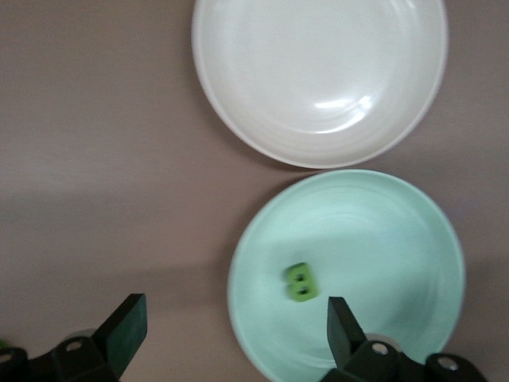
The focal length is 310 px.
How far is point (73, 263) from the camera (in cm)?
26.0
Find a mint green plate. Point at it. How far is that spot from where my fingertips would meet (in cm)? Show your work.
Where the fingertips would meet: pixel (237, 311), depth ≈ 16.4 cm
Mint green plate: pixel (378, 247), depth ≈ 27.0 cm
Forward = object depth - fingertip depth = 27.0 - 16.4 = 10.6 cm
Right of the fingertips ≈ 11.8 cm
Down from the fingertips ≈ -1.6 cm
Straight-line distance = sqrt(forward^2 + right^2 + down^2) = sqrt(10.6^2 + 11.8^2 + (-1.6)^2) = 15.9 cm
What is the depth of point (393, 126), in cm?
25.4
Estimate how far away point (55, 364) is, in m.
0.095
